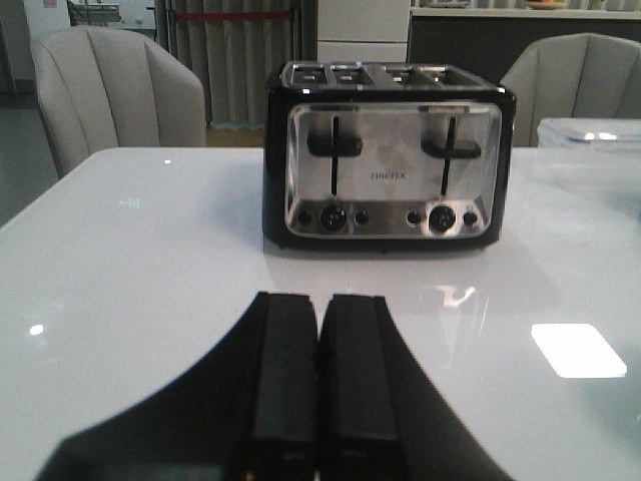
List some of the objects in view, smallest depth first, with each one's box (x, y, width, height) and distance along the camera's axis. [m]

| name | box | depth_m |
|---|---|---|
| black silver toaster | [262, 62, 254, 188] | 0.485 |
| beige upholstered chair | [32, 26, 173, 149] | 1.470 |
| beige upholstered chair | [501, 33, 140, 113] | 1.638 |

